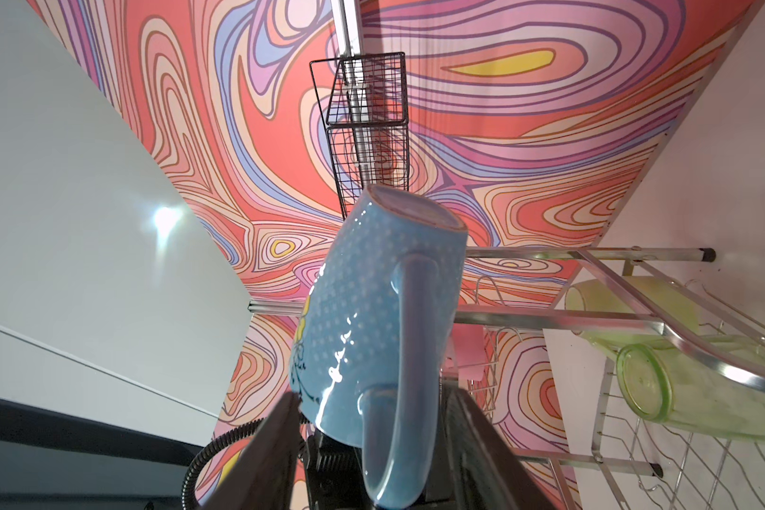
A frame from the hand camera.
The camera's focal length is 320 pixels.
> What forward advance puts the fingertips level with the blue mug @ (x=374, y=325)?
4.0 cm ahead.
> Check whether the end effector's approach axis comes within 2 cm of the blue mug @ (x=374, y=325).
Yes.
